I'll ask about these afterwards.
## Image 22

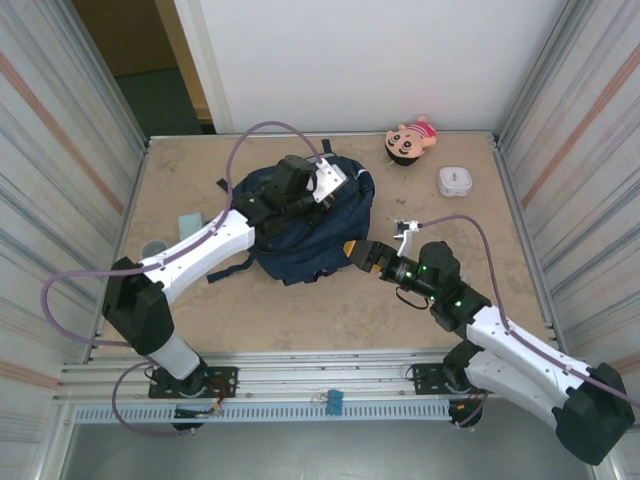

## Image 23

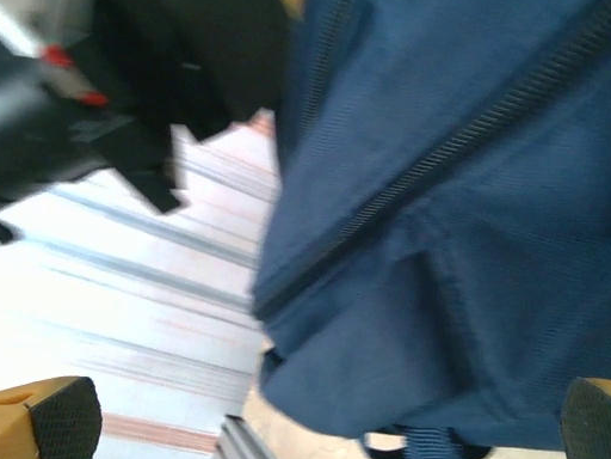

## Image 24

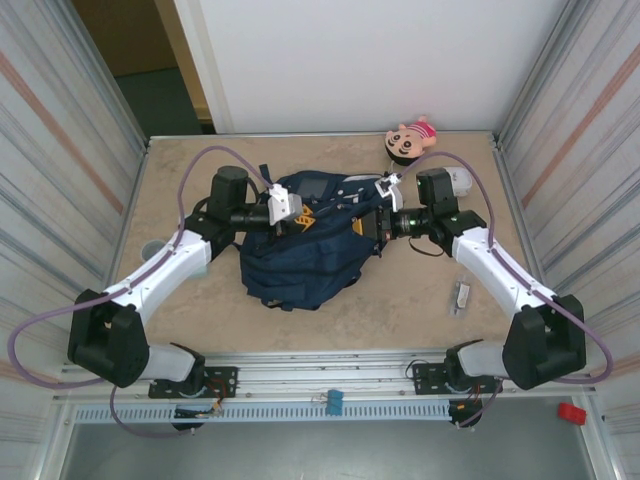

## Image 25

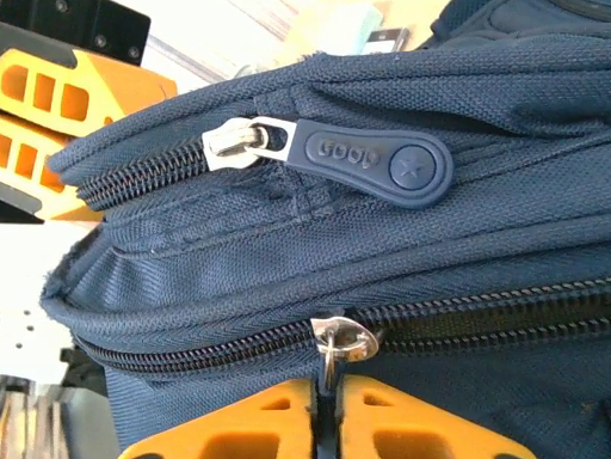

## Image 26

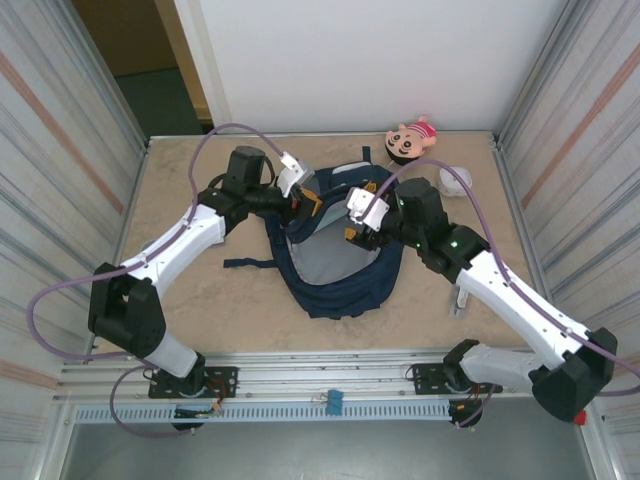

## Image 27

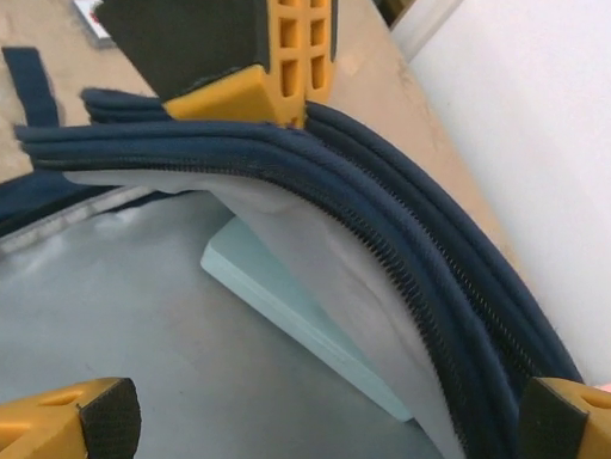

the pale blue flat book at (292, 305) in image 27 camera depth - 0.325 metres
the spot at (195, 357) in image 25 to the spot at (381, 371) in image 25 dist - 0.041 metres
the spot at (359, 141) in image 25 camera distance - 0.091 metres
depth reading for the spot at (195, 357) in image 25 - 0.101 metres
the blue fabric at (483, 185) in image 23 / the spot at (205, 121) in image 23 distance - 0.101 metres
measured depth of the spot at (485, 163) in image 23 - 0.120 metres
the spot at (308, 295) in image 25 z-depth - 0.093 metres
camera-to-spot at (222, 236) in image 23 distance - 0.771 metres
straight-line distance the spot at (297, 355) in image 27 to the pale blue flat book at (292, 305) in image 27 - 0.042 metres
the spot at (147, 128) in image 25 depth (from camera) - 0.098 metres
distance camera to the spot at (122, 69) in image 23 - 0.130 metres
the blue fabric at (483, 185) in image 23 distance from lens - 0.123 metres
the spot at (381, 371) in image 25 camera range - 0.104 metres
